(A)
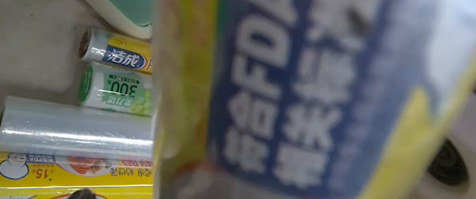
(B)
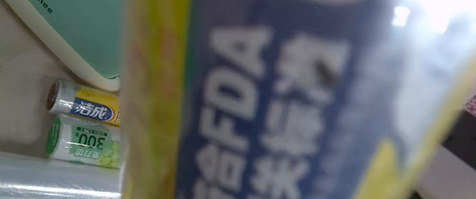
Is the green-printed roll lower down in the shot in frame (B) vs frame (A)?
yes
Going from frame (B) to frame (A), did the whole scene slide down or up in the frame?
up
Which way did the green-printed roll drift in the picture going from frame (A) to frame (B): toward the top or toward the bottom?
toward the bottom
